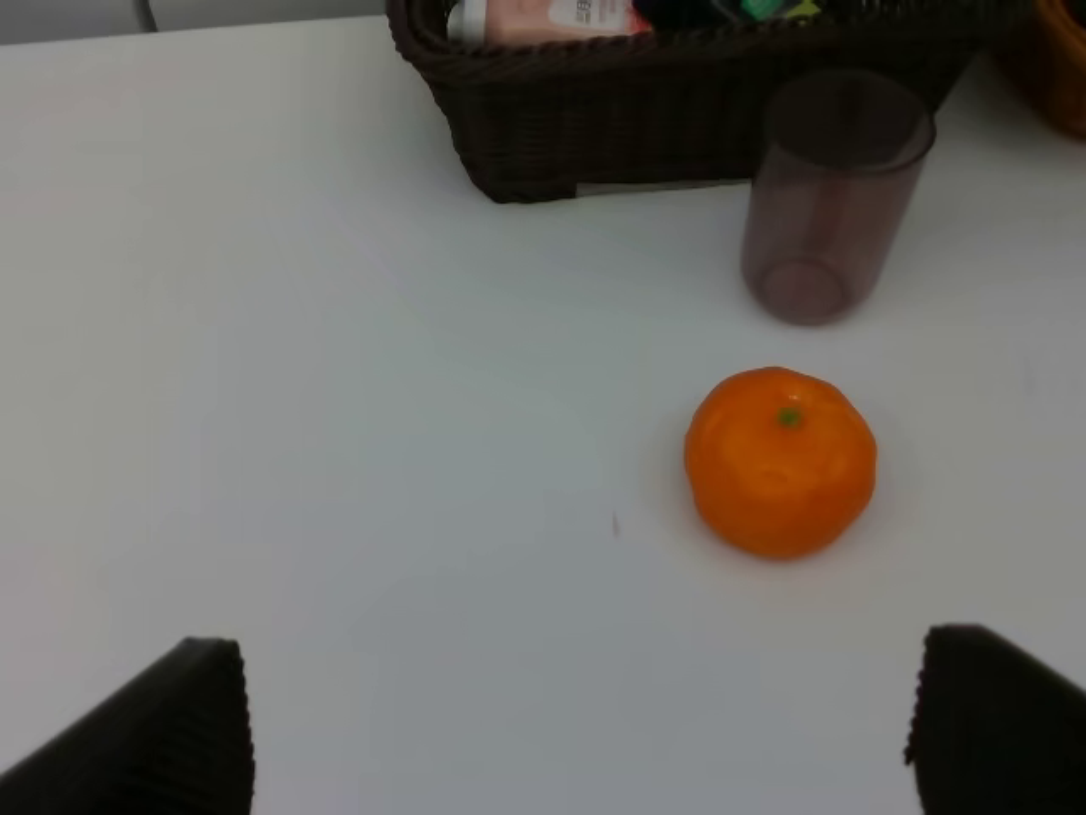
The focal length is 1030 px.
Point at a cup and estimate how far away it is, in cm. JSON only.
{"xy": [832, 194], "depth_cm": 42.9}
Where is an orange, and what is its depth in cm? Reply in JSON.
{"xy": [781, 460], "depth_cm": 39.2}
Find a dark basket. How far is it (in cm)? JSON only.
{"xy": [679, 119], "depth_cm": 51.4}
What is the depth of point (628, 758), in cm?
37.8
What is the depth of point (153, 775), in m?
0.094
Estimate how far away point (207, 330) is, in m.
0.502
